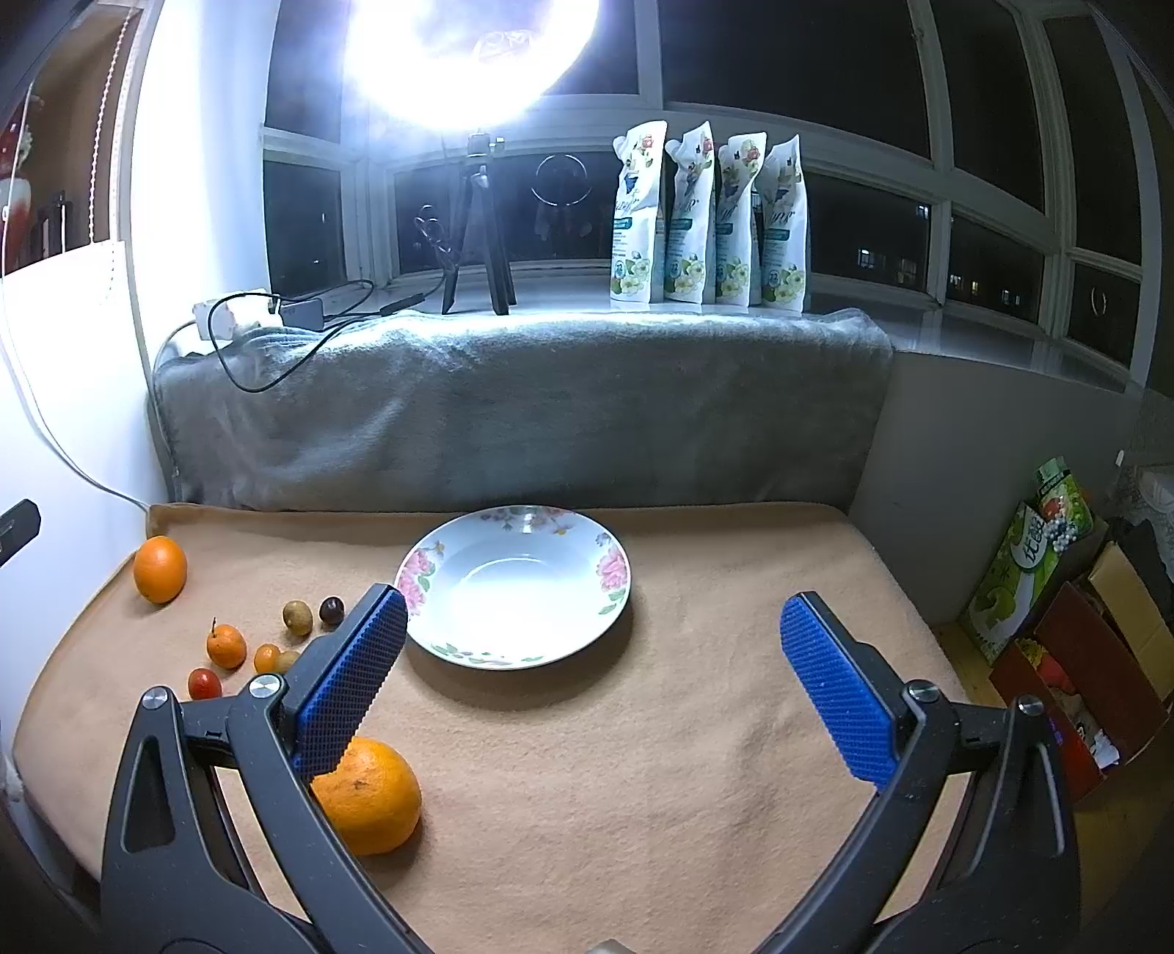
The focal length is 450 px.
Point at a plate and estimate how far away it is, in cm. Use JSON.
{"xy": [613, 569], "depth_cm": 33.4}
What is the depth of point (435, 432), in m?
0.370
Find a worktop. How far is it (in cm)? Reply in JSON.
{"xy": [661, 771], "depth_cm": 20.9}
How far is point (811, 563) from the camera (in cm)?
35.5
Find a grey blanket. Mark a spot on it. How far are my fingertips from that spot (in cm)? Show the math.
Where the fingertips would meet: at (594, 588), depth ≈ 12.9 cm
Grey blanket: at (514, 412), depth ≈ 37.1 cm
Ahead = object depth − fingertip depth = 37.1 − 12.9 = 24.2 cm
Right of the fingertips ≈ -6.4 cm
Down from the fingertips ≈ -8.0 cm
Total distance = √(ahead² + right² + down²) = √(24.2² + (-6.4)² + (-8.0)²) = 26.3 cm
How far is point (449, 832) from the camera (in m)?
0.173
